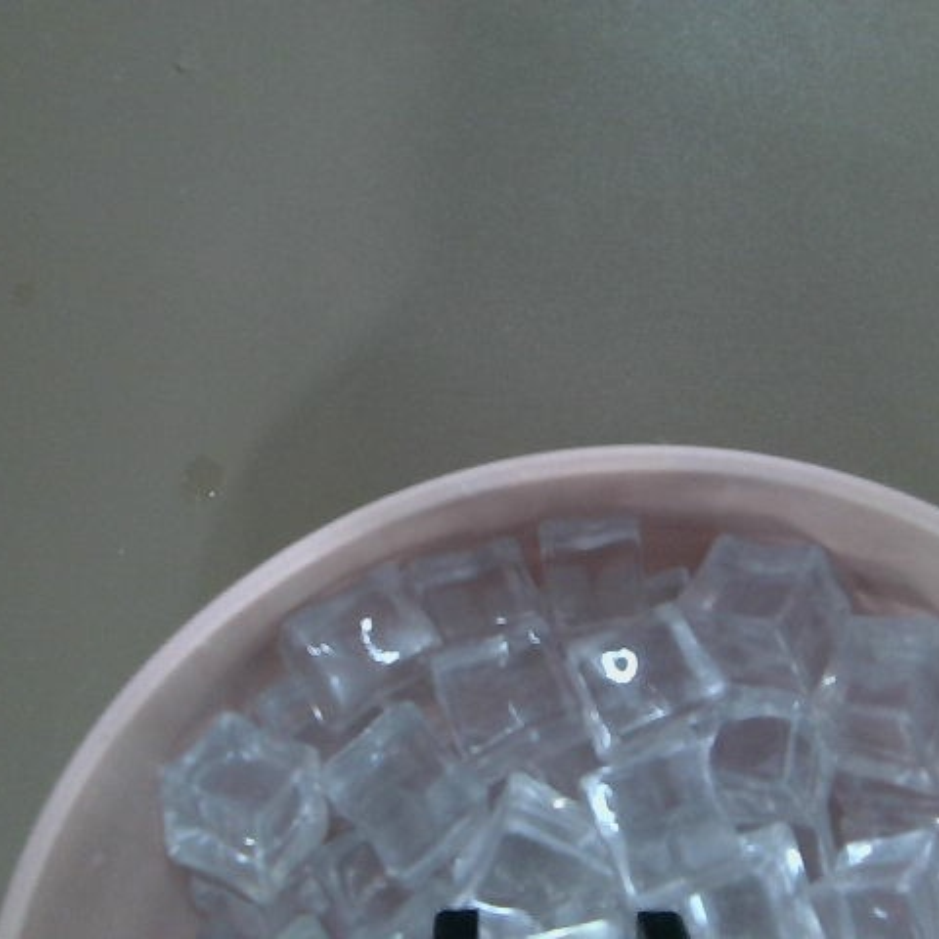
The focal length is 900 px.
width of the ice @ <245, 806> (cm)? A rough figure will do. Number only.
3
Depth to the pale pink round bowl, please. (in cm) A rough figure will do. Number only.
16
